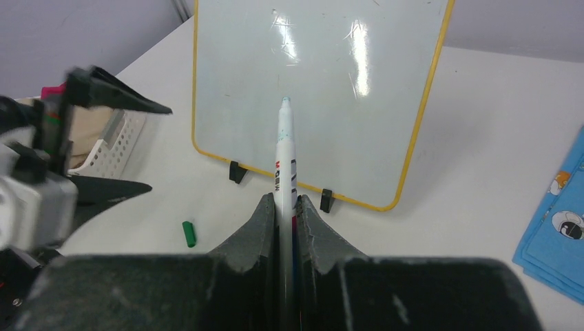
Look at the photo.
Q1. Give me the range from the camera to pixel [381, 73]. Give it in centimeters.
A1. 34.6 cm

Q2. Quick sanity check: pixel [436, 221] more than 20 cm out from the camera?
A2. yes

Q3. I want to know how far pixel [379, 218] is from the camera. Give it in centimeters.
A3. 41.1 cm

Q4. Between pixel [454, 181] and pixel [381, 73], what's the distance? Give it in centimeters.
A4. 20.1 cm

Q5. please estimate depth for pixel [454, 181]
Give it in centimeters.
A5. 42.8 cm

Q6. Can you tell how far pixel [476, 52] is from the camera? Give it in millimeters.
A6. 592 mm

